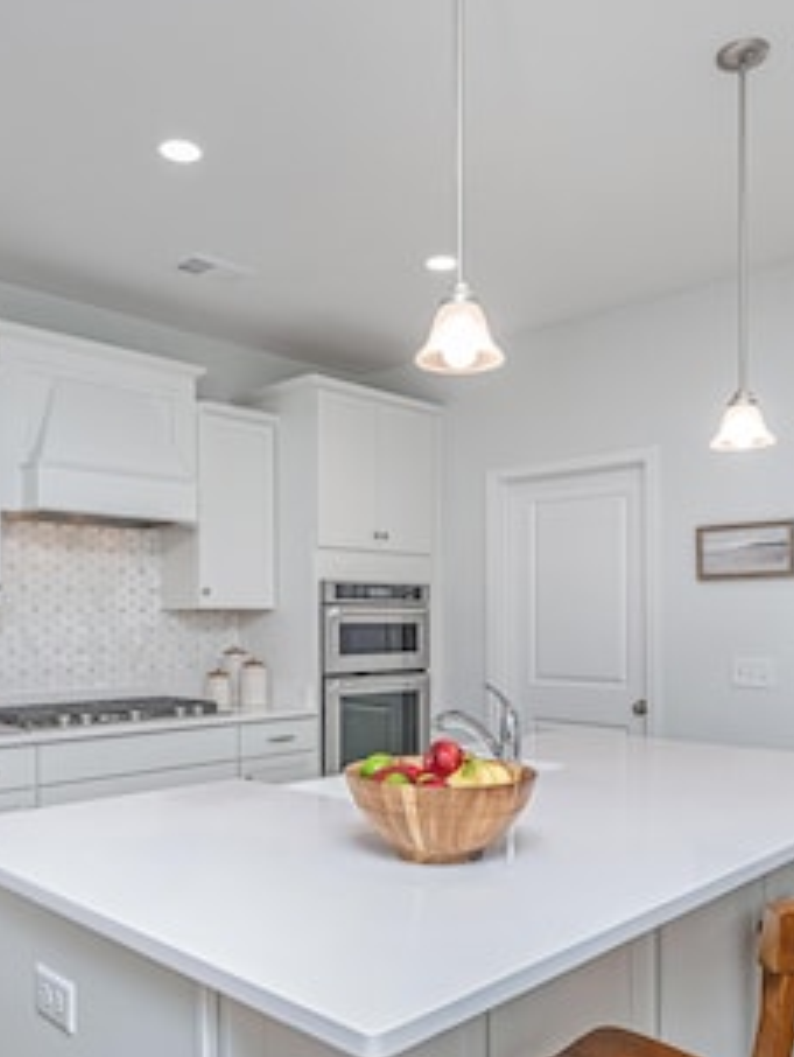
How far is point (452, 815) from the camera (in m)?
1.516
